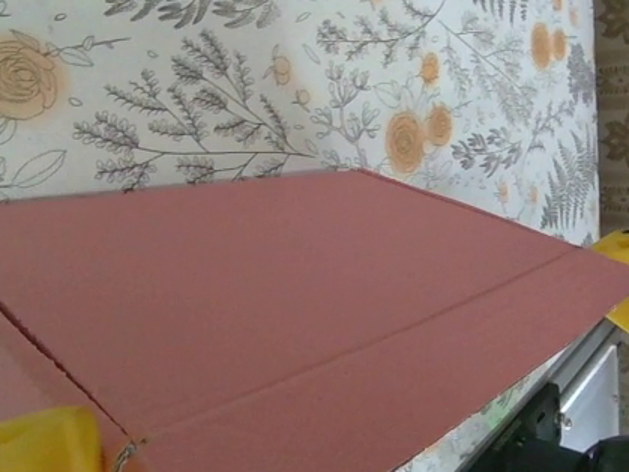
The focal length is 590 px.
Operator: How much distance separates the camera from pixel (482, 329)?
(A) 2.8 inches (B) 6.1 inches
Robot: B
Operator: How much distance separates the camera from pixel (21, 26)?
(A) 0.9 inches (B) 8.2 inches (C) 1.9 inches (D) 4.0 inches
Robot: B
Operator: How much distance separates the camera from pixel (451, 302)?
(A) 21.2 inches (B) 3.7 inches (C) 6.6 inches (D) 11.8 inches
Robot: C
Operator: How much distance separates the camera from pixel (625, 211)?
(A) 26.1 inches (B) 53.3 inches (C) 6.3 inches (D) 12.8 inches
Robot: A
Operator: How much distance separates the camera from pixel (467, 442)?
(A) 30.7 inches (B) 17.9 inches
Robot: B
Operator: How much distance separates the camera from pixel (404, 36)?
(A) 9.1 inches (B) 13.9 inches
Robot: B
